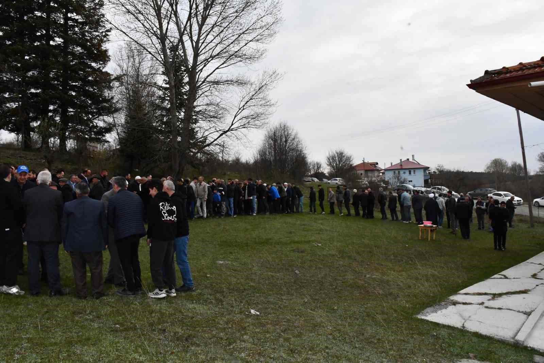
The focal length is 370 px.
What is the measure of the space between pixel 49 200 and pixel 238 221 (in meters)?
10.5

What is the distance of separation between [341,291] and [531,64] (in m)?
6.21

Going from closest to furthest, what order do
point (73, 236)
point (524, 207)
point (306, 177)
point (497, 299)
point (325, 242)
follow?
point (73, 236)
point (497, 299)
point (325, 242)
point (524, 207)
point (306, 177)

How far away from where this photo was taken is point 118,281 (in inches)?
255

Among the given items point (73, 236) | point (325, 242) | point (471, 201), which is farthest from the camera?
point (471, 201)

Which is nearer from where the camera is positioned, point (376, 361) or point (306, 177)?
point (376, 361)

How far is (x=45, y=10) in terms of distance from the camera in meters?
23.0

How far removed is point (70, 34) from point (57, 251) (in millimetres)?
23014

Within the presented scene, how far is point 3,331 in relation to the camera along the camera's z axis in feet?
13.8

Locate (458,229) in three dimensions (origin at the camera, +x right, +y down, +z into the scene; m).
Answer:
(8.76, 2.26, 17.59)

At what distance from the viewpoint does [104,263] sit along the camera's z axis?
809cm

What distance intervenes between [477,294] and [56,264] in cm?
753

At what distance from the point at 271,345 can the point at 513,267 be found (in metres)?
8.19

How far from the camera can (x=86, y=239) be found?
5582 millimetres

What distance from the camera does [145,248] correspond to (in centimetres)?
996

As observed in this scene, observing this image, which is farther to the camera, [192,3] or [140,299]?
[192,3]

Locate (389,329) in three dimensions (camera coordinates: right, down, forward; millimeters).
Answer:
(1694, 2126, 5395)

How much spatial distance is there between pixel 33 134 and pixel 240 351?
24042mm

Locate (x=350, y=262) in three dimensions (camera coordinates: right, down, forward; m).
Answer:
(2.10, 2.16, 9.97)

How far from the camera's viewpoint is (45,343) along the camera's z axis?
4.00m

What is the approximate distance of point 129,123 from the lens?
2209 centimetres

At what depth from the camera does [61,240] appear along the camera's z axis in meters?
5.78

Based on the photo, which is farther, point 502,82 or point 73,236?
point 502,82
